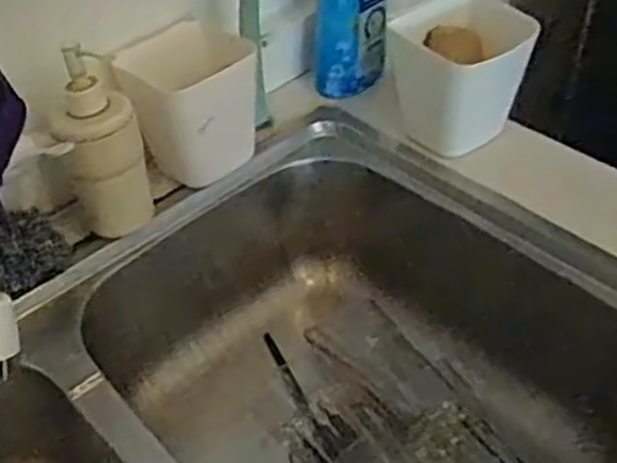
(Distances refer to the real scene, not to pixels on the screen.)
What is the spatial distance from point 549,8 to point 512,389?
23.56 inches

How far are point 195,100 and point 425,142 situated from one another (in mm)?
252

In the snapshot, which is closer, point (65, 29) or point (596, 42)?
point (65, 29)

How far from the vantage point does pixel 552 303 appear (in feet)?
2.44

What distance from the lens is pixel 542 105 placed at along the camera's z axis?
1279 millimetres

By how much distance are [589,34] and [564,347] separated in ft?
1.76

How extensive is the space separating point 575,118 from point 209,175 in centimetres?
66.8

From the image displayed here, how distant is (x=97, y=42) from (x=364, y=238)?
0.35 metres

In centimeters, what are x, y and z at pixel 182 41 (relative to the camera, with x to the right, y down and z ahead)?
(-12.8, -19.3, 79.0)

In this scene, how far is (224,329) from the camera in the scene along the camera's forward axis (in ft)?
2.92

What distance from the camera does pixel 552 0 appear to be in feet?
3.77

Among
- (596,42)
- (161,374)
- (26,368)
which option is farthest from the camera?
(596,42)

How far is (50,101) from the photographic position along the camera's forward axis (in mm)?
716

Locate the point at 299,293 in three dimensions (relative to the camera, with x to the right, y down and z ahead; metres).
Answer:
(-0.013, 0.067, 0.897)

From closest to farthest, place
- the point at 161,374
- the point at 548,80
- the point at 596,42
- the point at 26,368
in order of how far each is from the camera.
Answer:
the point at 26,368 < the point at 161,374 < the point at 596,42 < the point at 548,80

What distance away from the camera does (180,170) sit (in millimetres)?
780

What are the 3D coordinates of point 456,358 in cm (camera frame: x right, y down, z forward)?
(14.4, 12.6, 84.5)

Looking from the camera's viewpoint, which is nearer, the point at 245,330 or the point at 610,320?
the point at 610,320

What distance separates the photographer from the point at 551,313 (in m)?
0.75

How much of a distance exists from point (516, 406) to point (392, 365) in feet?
0.41

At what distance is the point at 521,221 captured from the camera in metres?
0.77

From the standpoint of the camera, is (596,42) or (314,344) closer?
(314,344)

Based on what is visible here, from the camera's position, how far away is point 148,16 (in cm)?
78.7
